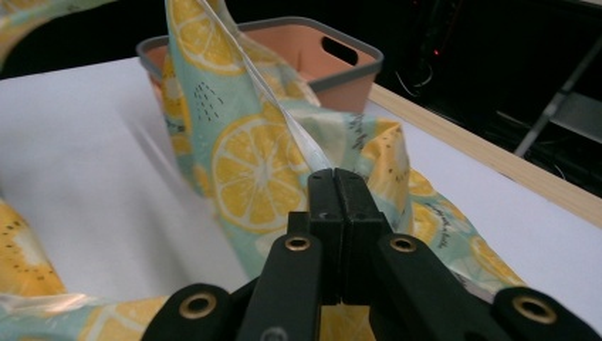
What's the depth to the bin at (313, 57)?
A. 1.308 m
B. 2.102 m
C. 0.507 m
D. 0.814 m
C. 0.507 m
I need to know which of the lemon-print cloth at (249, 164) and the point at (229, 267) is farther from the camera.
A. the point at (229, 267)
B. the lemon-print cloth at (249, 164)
A. the point at (229, 267)
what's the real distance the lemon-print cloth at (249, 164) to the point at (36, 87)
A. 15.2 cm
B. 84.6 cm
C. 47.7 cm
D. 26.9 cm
C. 47.7 cm
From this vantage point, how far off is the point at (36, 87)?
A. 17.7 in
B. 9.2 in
A. 17.7 in
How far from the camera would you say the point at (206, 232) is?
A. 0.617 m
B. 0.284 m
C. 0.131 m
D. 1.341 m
B. 0.284 m
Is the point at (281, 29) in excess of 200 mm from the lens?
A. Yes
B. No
A. Yes
